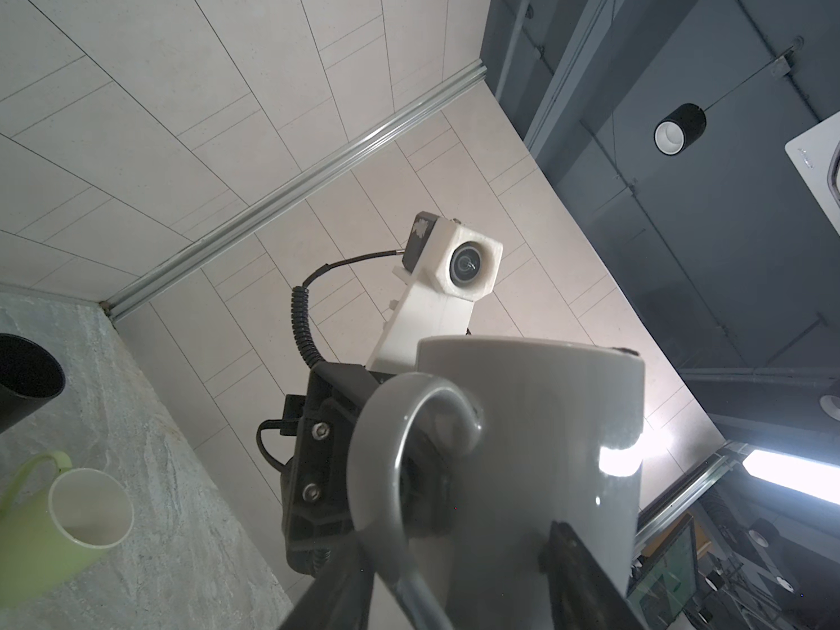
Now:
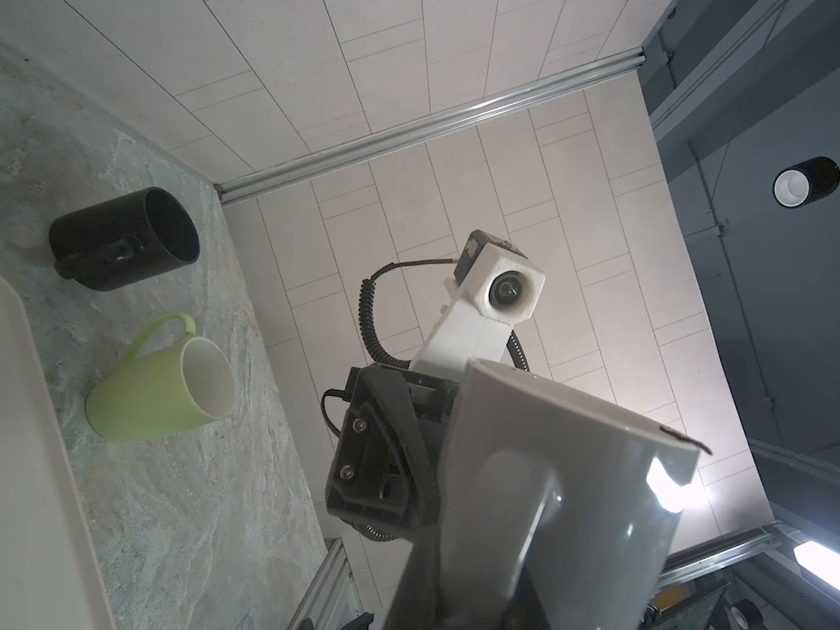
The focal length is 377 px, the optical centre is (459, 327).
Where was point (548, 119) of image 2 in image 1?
[417, 144]
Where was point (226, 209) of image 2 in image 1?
[118, 323]
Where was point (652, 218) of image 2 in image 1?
[537, 205]
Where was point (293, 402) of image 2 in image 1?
[237, 492]
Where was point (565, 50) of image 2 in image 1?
[409, 80]
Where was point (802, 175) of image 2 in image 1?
[674, 124]
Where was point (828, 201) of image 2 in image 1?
[703, 141]
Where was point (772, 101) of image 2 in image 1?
[637, 67]
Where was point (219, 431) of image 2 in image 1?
[145, 553]
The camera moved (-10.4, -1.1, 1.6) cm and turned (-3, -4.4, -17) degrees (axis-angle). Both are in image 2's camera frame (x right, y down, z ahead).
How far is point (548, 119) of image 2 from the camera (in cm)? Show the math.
Match in image 1: (417, 144)
Lens distortion: small, but non-square pixels can throw off triangulation
Estimated depth ≈ 84.1 cm
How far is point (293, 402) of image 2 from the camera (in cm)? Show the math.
Match in image 1: (237, 492)
Lens distortion: small, but non-square pixels can throw off triangulation
Estimated depth ≈ 81.7 cm
